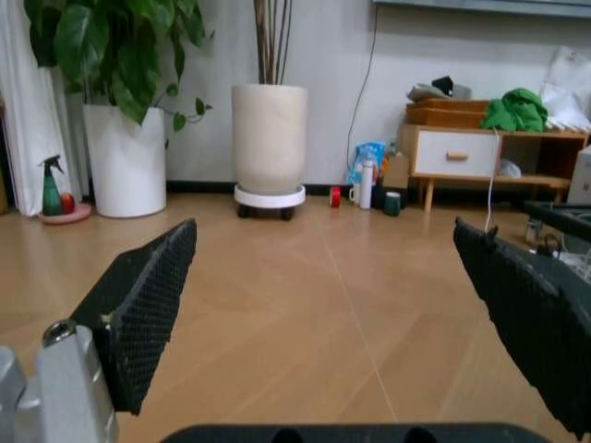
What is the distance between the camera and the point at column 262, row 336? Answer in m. about 0.77m
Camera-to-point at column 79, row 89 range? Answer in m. about 1.34m
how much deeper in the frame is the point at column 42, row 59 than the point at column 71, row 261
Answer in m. about 0.27m
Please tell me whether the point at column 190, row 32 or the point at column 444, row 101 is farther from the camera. the point at column 444, row 101
